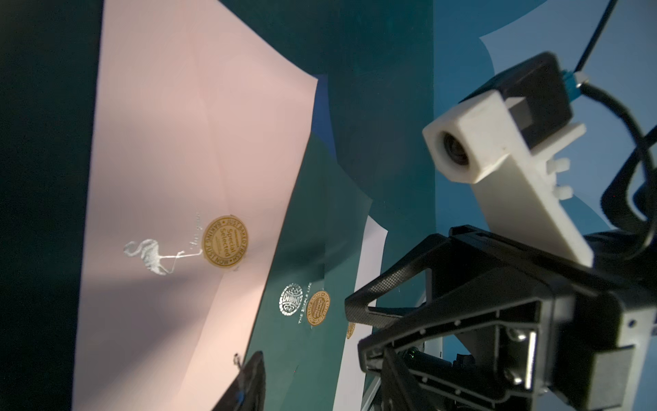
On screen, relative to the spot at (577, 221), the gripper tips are lower.
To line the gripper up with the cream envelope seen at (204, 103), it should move 5.7 cm left and 8.6 cm up.
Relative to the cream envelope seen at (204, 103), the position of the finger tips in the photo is lower.
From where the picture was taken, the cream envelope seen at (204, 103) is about 11.0 cm away.
